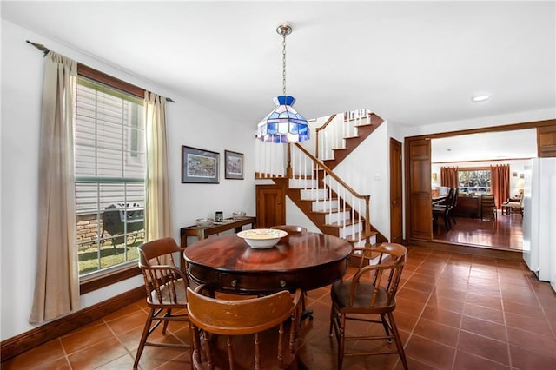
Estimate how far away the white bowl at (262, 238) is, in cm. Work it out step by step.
Edges: (237, 235), (287, 235)
Real size ~ 38.2 cm
Size in pixels = 287 - 237 = 50 px
Focal length ~ 250 px
Distance from the camera = focal length * real size / size in pixels = 250 * 38.2 / 50 = 191.0 cm
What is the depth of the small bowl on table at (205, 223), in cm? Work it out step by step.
Edges: (195, 223), (214, 221)
Real size ~ 25.3 cm
Size in pixels = sqrt((214 - 195)**2 + (223 - 221)**2) = 19 px
Distance from the camera = focal length * real size / size in pixels = 250 * 25.3 / 19 = 332.9 cm
